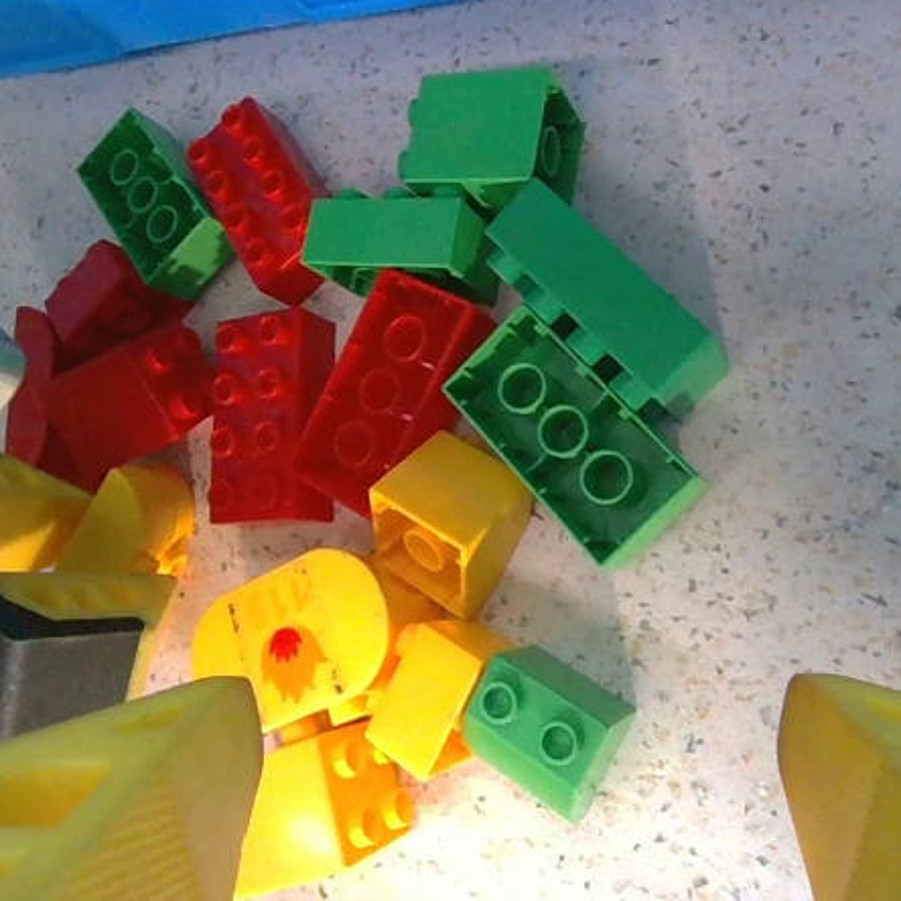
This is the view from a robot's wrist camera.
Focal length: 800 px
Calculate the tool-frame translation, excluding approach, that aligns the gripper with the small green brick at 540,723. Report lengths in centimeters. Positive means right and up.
0.6, -6.8
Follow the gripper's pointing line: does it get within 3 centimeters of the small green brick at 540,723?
nope
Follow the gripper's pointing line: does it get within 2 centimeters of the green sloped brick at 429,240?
nope
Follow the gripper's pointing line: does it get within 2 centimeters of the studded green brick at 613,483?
nope
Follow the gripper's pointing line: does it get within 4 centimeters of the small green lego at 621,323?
yep
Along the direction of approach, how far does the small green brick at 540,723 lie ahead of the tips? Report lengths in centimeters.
6.2
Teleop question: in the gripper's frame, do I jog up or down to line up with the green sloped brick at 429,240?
up
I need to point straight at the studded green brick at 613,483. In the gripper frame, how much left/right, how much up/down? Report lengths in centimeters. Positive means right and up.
2.4, -2.8
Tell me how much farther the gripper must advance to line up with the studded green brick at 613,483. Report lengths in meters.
0.100
